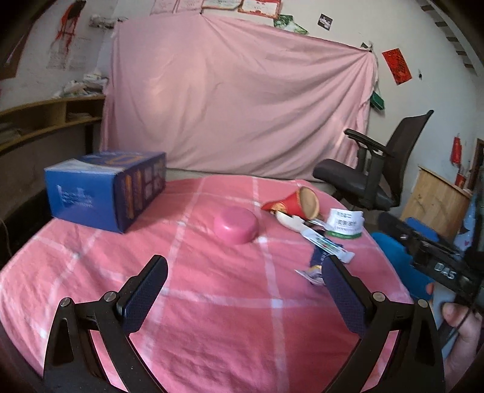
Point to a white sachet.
(328, 245)
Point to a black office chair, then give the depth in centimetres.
(371, 169), 58 cm
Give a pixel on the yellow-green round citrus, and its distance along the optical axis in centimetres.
I can't spot any yellow-green round citrus.
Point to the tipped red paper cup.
(298, 203)
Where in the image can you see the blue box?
(105, 194)
